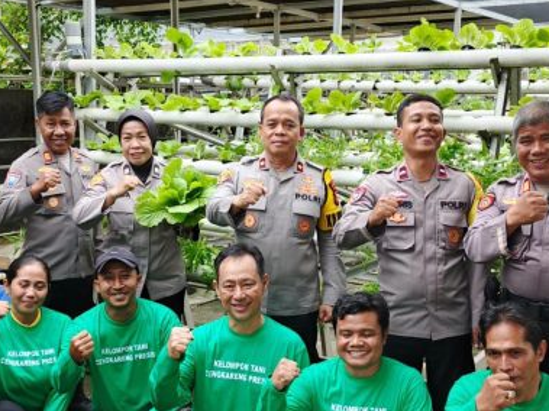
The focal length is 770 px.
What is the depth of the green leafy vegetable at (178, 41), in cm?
510.9
